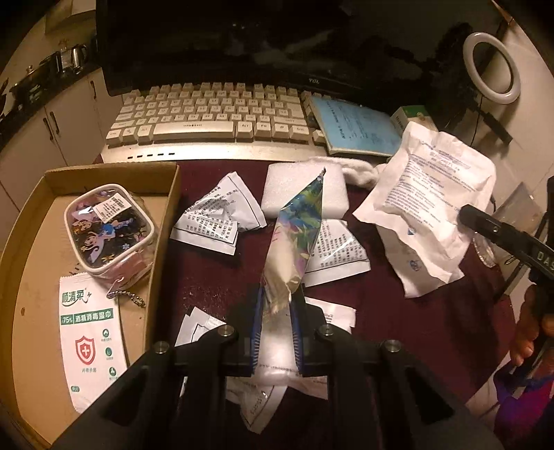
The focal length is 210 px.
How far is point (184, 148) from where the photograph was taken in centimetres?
23.3

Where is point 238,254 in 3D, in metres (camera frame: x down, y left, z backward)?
(0.018, 0.032, -0.174)

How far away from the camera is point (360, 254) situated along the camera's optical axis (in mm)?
172

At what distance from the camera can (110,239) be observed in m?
0.12

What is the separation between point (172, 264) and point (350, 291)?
15.2cm

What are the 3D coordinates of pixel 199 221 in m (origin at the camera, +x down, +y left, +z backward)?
(-0.009, 0.061, -0.161)

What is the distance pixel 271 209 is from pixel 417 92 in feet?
1.27

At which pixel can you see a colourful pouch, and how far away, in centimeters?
[298, 228], 11.0 centimeters

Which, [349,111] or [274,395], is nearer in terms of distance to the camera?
[274,395]

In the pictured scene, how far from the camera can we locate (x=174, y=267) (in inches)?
6.18

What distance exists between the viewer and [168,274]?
0.15 m

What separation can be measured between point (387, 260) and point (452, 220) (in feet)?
0.27

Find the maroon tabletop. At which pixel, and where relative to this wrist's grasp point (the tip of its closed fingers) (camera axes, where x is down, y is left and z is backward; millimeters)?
(398, 312), offset (40, -116, -37)

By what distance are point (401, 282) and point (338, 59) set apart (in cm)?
34.2

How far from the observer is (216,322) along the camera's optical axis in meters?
0.14

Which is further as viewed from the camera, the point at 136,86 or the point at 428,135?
the point at 136,86

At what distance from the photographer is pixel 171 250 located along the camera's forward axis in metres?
0.16

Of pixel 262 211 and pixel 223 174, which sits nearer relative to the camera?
pixel 262 211

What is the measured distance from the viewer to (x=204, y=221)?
0.16 m
